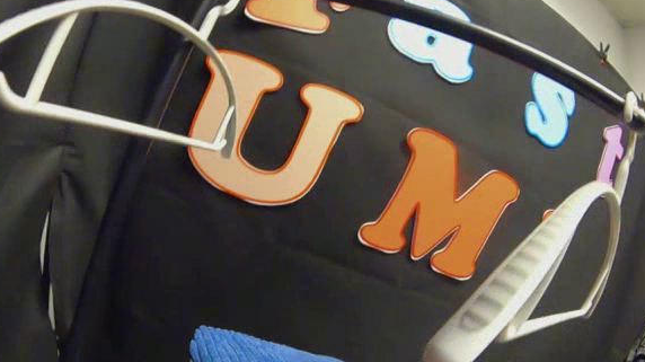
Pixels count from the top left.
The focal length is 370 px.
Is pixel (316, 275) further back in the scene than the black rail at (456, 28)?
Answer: Yes.
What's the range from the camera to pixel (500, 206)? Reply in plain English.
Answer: Pixel (500, 206) sits about 807 mm away.
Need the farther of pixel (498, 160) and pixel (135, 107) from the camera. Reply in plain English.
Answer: Pixel (498, 160) is more distant.
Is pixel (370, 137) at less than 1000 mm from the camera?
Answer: Yes.
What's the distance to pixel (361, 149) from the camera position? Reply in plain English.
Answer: About 738 mm from the camera.
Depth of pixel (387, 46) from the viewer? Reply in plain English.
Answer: 707 mm from the camera.
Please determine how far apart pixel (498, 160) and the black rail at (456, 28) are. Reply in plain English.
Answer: Straight line: 653 mm.
